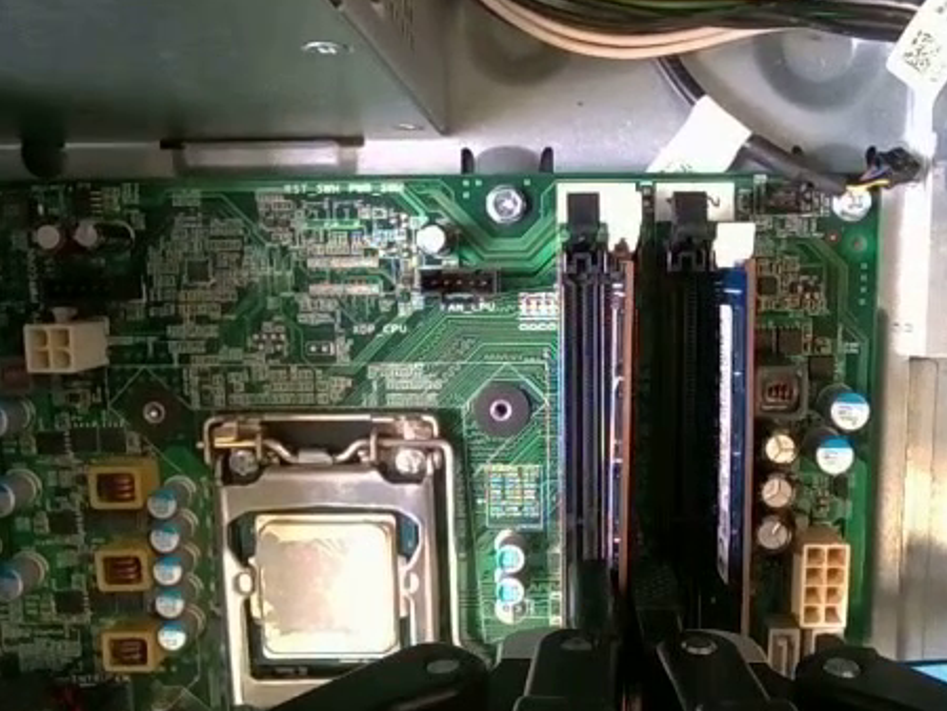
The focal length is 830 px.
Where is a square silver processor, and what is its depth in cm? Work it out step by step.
Location: (325, 564)
Opposite edges: (324, 513), (329, 658)
Span in the image = √((329 − 324)² + (658 − 513)²) = 145 px
Actual span ≈ 3.3 cm
Distance from the camera = focal length × actual span / span in the image = 830 × 3.3 / 145 = 18.9 cm
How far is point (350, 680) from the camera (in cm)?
10.5
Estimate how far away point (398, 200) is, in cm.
17.4
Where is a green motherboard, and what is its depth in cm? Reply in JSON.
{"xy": [226, 438], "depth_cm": 17.5}
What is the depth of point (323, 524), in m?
0.178
